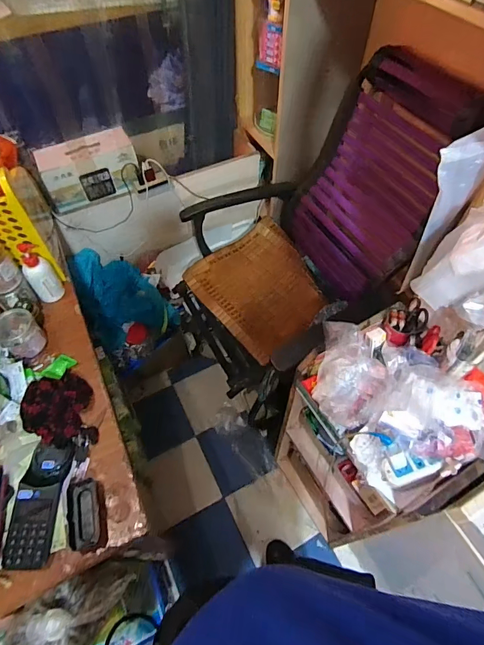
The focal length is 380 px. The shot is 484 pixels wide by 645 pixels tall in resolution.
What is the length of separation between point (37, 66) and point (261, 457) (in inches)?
53.95

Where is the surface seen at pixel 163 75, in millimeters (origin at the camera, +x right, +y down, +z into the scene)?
(-285, -907, 1343)

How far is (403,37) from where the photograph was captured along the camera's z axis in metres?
0.965

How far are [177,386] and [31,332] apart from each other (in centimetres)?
84.9

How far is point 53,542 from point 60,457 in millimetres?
140

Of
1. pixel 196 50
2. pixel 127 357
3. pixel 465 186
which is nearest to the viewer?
pixel 465 186

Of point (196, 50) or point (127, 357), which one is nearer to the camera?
point (196, 50)

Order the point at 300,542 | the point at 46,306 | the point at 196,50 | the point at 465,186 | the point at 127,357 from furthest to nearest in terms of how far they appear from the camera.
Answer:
the point at 127,357 > the point at 300,542 > the point at 196,50 > the point at 46,306 > the point at 465,186

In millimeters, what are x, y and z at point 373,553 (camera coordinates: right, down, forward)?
(392, 687, 1178)

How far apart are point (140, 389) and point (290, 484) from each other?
687 mm

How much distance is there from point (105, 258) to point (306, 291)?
0.725 meters

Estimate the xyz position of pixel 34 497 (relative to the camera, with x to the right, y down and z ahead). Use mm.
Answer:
(-369, 308, 690)

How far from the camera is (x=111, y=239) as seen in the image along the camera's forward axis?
4.388 feet

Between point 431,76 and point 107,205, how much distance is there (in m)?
0.999

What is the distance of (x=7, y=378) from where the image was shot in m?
0.798

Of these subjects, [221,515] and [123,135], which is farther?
[221,515]

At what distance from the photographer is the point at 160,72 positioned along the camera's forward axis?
133.6cm

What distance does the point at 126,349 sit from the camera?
4.506ft

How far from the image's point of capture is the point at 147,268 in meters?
1.482

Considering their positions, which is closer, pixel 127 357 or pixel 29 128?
pixel 29 128

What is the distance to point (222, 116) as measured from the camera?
1327mm

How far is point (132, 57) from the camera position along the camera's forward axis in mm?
1001

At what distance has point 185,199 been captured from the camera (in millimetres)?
1342
